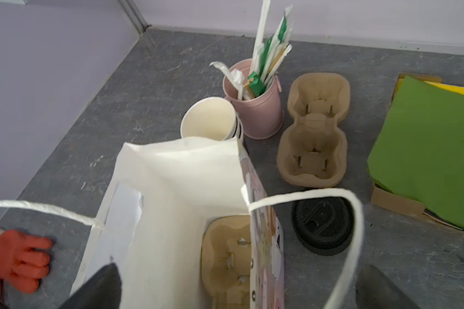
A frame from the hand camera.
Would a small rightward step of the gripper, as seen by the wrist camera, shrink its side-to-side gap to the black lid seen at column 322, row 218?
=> Yes.
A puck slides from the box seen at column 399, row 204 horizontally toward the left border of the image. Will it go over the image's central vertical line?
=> Yes.
